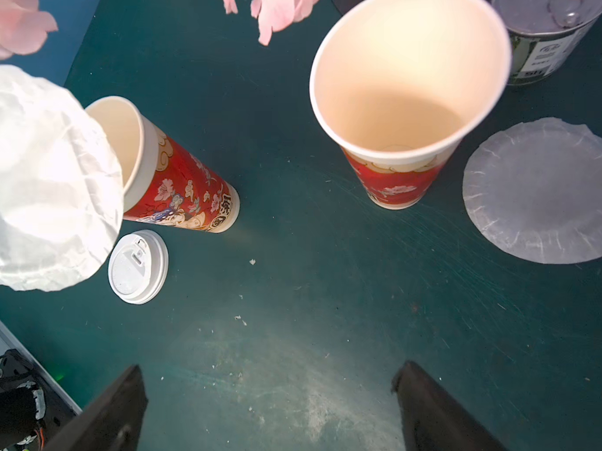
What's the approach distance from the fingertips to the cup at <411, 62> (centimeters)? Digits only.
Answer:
13.5
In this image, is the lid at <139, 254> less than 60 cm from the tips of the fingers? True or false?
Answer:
true
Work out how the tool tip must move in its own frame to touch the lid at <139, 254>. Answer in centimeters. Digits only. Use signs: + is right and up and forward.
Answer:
-16.2, -11.5, 26.3
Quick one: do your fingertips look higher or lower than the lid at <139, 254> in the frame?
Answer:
lower
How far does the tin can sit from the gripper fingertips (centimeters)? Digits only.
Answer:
32.6
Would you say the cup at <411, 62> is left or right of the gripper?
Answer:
right
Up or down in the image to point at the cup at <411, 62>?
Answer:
up
